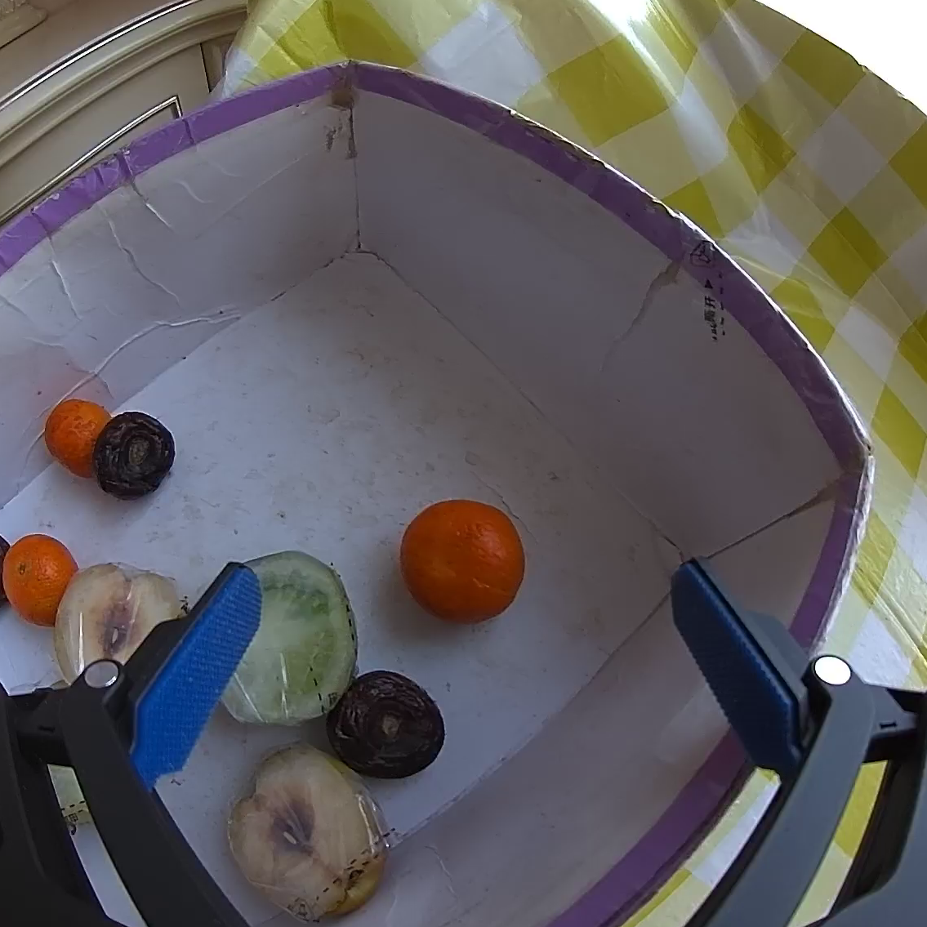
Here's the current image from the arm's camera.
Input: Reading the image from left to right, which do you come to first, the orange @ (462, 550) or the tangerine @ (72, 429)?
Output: The tangerine.
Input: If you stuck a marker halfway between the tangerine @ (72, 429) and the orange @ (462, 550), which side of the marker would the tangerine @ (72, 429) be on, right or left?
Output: Left.
